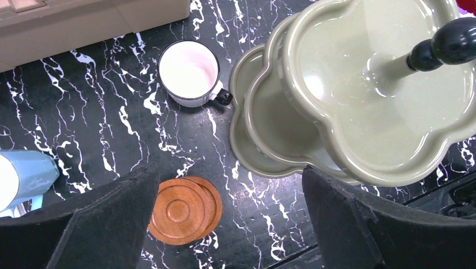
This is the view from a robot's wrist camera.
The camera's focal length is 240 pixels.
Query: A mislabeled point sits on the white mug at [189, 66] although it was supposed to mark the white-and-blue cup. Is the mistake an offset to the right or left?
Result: right
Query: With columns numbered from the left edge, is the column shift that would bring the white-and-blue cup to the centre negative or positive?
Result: positive
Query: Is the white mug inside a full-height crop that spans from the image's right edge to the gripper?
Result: no
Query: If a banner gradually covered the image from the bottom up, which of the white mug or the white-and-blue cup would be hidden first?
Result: the white-and-blue cup
